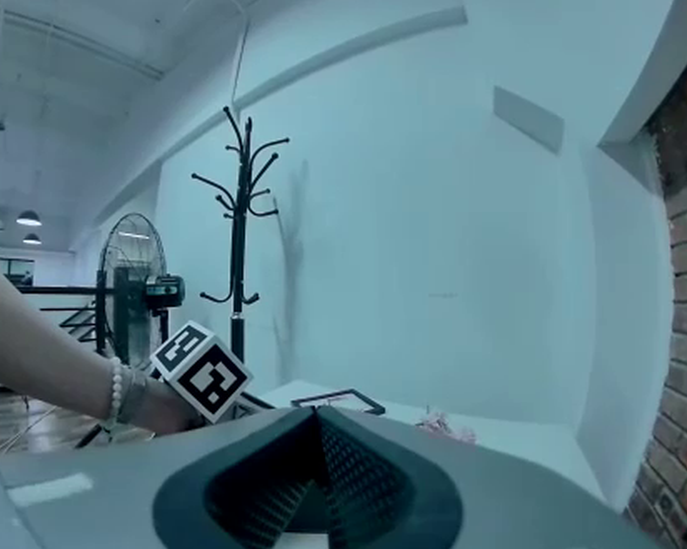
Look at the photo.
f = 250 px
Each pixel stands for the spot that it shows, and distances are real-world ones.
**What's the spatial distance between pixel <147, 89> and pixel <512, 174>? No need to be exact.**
3.53m

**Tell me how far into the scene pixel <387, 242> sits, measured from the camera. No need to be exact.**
0.80m

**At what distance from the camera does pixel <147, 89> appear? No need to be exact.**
2.02m

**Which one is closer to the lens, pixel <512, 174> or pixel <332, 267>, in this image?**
pixel <512, 174>

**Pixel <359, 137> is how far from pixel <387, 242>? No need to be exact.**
0.41m

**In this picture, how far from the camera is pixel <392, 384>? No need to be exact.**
0.75m

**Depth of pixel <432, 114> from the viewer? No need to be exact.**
0.75m

